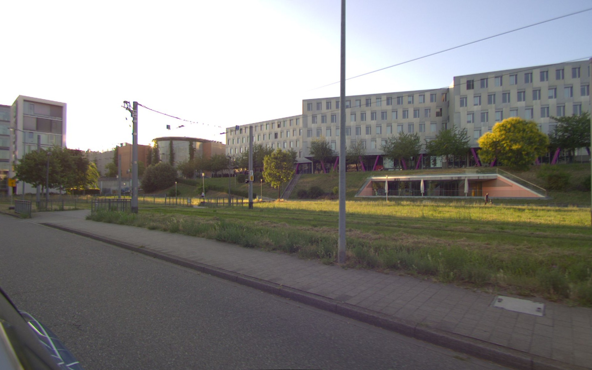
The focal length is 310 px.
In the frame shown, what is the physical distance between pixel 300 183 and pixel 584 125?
5308 cm

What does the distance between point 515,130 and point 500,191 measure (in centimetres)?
1207

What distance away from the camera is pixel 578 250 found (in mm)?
6012

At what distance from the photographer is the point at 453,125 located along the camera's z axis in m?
63.3

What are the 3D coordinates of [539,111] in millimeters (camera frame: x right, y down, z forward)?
(51603, -14646, 64086)

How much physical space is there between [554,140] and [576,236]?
6266 centimetres

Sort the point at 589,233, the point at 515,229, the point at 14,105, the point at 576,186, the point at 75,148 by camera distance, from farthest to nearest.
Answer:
the point at 14,105 → the point at 75,148 → the point at 576,186 → the point at 515,229 → the point at 589,233

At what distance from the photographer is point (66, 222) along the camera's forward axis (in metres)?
14.7

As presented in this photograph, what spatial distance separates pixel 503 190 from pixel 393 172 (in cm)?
2280

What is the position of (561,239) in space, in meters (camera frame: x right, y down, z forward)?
(6.49, 1.29, 7.41)

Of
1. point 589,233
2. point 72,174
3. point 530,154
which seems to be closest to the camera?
point 589,233

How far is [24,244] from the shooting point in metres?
8.54

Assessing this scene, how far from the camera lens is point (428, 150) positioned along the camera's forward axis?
78982 millimetres

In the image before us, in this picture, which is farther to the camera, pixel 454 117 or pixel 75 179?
pixel 454 117

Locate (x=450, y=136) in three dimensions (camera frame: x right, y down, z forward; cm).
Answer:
(3280, -959, 6334)

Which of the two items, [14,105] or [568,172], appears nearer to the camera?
[568,172]

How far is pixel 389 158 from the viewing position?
72070mm

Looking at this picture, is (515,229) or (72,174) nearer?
(515,229)

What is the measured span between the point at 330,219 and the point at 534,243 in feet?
24.9

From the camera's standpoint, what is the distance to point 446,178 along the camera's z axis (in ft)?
191

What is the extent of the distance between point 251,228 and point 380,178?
58.7 meters

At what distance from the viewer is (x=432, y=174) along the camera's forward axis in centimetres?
6036

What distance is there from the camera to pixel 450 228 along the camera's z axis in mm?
10139
